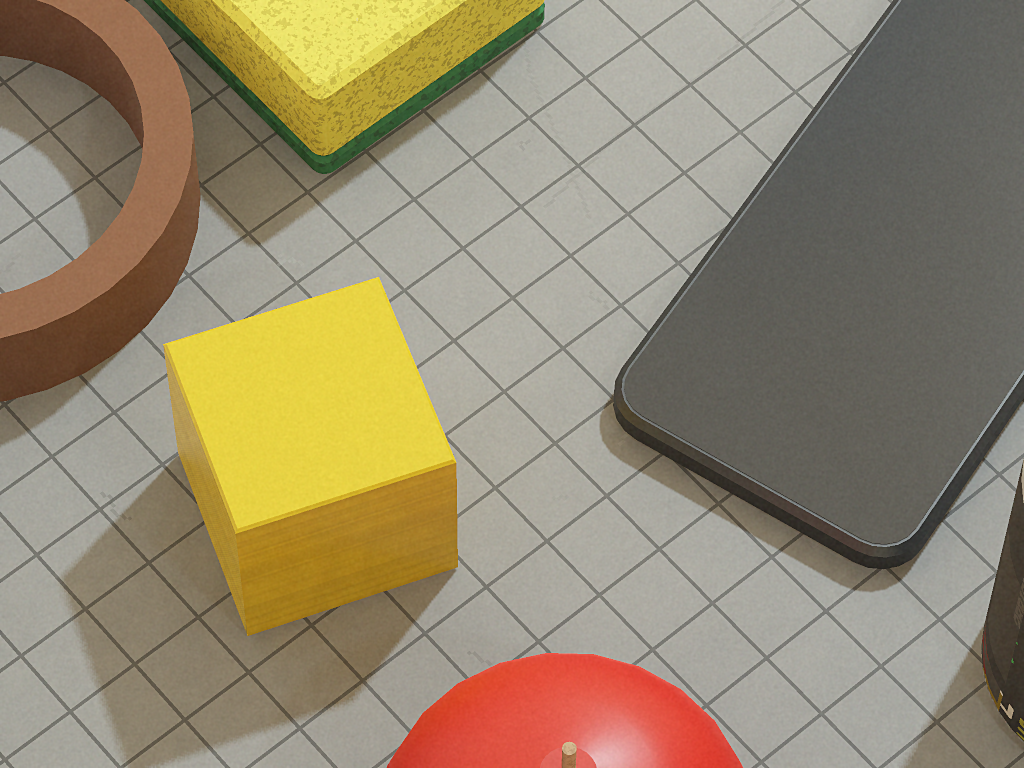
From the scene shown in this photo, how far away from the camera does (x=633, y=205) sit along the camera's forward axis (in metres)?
0.83

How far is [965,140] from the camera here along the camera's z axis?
0.83 m

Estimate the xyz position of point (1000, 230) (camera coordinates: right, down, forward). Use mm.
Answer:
(100, -31, 822)

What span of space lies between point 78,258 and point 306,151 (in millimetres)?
61

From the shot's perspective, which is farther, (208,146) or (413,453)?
(208,146)

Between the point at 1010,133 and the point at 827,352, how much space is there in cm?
6.6

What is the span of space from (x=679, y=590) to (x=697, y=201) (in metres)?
0.09

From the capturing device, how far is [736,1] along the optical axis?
86.0 cm

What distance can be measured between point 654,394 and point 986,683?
89 mm

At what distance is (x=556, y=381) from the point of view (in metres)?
0.81

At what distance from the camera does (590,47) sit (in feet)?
2.80

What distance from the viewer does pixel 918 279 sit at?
0.82 m

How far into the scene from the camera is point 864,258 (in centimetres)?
81.8

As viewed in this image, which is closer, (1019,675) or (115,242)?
(1019,675)

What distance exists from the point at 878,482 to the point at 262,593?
124mm

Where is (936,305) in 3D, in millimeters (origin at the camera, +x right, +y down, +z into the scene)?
(86, -16, 813)

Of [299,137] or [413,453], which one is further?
[299,137]

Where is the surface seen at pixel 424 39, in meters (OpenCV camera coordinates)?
(-0.018, -0.071, 0.824)

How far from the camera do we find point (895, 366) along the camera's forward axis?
31.71 inches

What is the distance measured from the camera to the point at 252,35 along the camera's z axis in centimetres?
82.0

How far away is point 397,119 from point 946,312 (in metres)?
0.12
